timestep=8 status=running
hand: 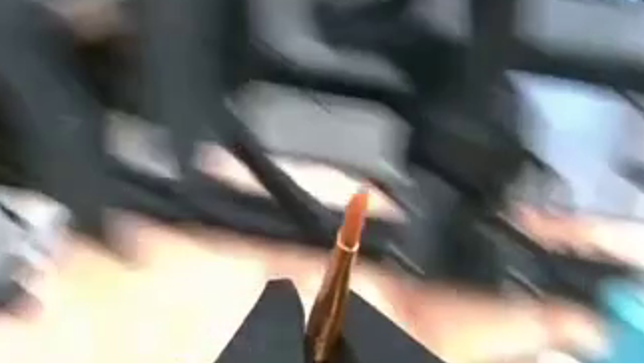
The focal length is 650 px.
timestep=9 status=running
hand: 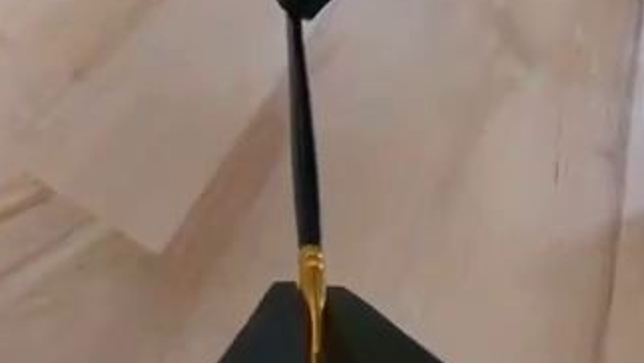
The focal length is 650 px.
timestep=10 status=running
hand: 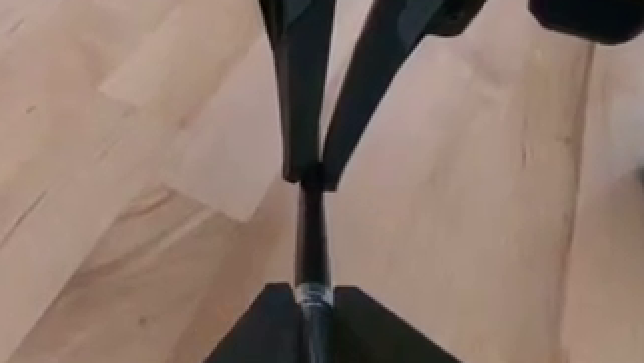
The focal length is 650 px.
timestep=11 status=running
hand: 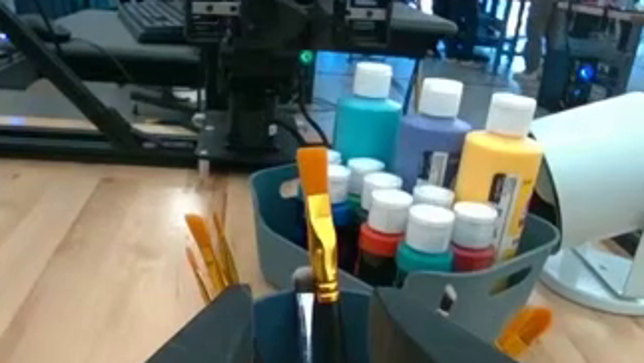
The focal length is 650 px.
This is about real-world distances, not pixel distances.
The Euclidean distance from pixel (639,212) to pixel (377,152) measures 19.5 cm.
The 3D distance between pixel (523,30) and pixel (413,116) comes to 456.7 cm.
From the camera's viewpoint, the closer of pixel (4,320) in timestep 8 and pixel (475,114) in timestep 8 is pixel (4,320) in timestep 8.
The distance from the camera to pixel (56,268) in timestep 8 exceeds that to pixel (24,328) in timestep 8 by 7.3 cm.
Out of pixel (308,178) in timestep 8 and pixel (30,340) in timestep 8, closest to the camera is pixel (30,340) in timestep 8.
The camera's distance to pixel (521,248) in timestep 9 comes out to 22.5 cm.
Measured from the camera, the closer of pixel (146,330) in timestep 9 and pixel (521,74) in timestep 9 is pixel (146,330) in timestep 9.
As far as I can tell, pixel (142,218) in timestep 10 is 24.8 cm from the camera.
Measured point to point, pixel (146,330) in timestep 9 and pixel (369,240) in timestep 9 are 7.5 cm apart.
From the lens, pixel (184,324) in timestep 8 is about 49.2 cm away.
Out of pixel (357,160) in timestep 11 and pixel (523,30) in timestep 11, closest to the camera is pixel (357,160) in timestep 11.
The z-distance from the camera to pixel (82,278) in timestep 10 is 22.3 cm.
